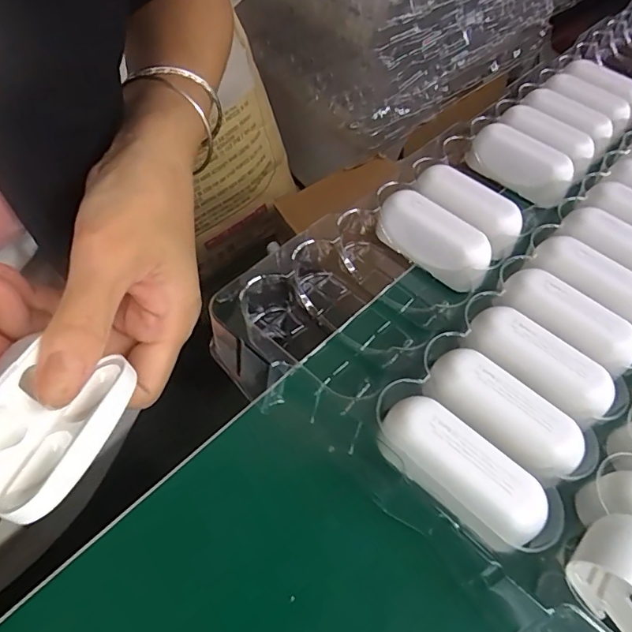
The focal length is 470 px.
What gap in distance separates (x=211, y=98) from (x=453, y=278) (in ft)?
0.583

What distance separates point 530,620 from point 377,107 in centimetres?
80.5

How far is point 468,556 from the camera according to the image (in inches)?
6.49

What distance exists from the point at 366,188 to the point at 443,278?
2.121 feet

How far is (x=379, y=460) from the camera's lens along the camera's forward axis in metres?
0.186

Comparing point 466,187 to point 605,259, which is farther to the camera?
point 466,187

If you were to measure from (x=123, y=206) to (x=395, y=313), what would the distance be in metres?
0.131

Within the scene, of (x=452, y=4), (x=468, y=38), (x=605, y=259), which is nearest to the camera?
(x=605, y=259)

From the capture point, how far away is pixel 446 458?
16.3 centimetres

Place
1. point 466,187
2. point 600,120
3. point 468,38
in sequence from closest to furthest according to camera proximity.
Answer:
1. point 466,187
2. point 600,120
3. point 468,38

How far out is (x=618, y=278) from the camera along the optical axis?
0.698 ft

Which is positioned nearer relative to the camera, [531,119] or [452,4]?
[531,119]

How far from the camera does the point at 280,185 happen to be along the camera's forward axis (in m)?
0.917

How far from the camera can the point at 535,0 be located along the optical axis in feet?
3.048

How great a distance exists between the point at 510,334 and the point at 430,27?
710 mm

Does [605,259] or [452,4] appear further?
[452,4]

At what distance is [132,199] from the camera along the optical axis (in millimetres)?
203

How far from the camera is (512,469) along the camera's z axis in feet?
0.530

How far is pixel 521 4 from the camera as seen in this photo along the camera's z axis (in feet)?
2.924

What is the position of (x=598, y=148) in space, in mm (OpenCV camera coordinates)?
(172, -102, 274)

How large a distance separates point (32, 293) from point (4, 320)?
17 millimetres

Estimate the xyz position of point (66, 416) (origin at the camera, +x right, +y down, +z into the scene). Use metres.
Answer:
(-0.097, 0.039, 0.191)

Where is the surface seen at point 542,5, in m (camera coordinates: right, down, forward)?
(0.491, -0.672, 0.965)
